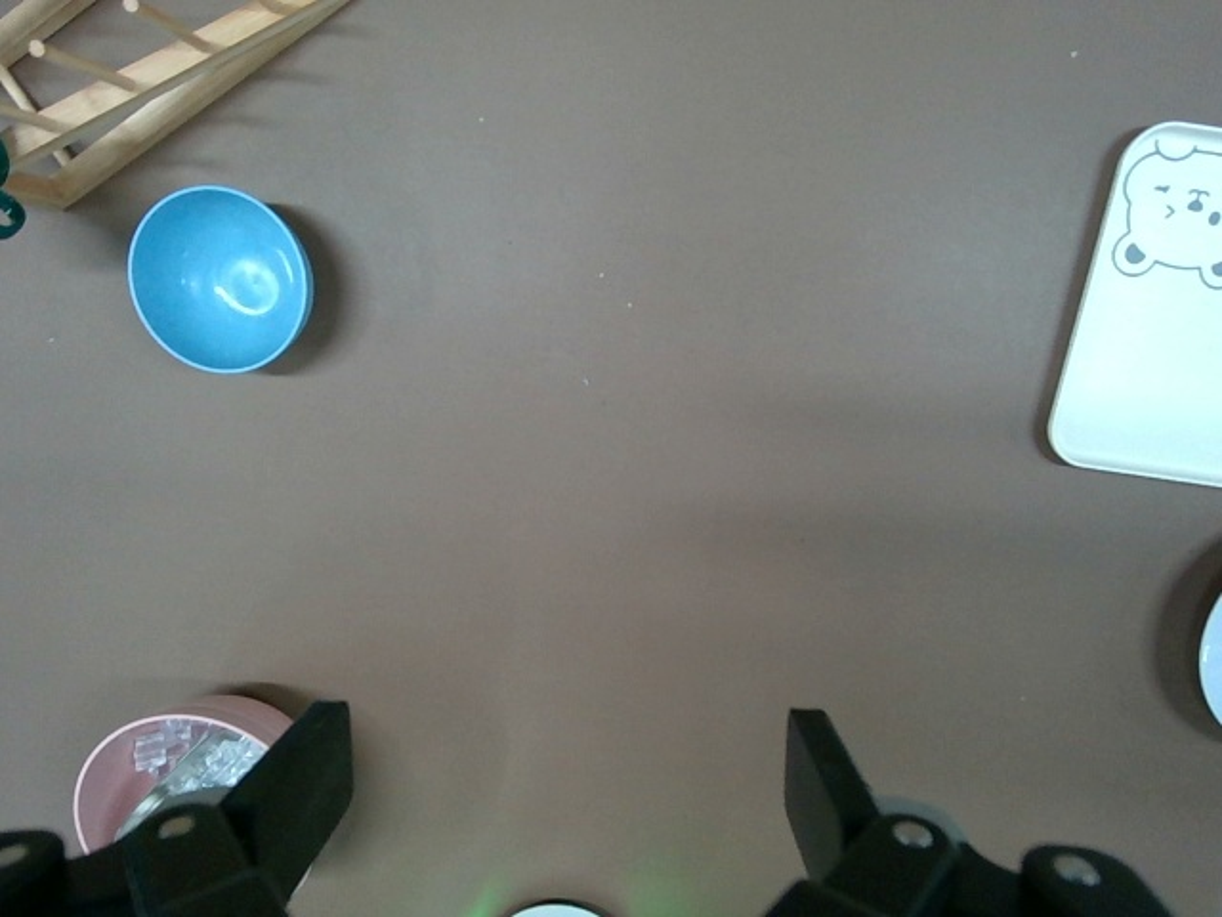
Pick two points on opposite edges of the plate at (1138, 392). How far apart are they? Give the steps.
Actual size ≈ 26.3 cm
Edge pixels: (1135, 140), (1135, 474)
Size in the image = 474 − 140 = 334 px
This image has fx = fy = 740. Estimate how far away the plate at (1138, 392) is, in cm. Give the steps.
Depth = focal length × actual size / size in the image = 740 × 26.3 / 334 = 58.3 cm
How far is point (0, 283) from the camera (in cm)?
60.2
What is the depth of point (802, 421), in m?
0.61
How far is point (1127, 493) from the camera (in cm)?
62.0
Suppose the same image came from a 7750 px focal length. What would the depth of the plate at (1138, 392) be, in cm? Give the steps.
Depth = focal length × actual size / size in the image = 7750 × 26.3 / 334 = 610.3 cm
